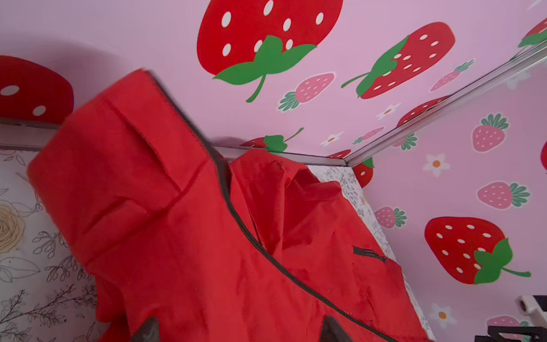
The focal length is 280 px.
> Can you tell if the spot at column 328, row 257 is more than 200 millimeters away from the camera?
A: No
B: Yes
B
> Can you tell me which is farther away, the raised collar at column 132, row 151 or the spot at column 407, row 69?
A: the raised collar at column 132, row 151
B: the spot at column 407, row 69
B
> Give the depth of the spot at column 59, row 79 relative to the camera.
A: 809 millimeters
B: 1550 millimeters
C: 423 millimeters
D: 221 millimeters
D
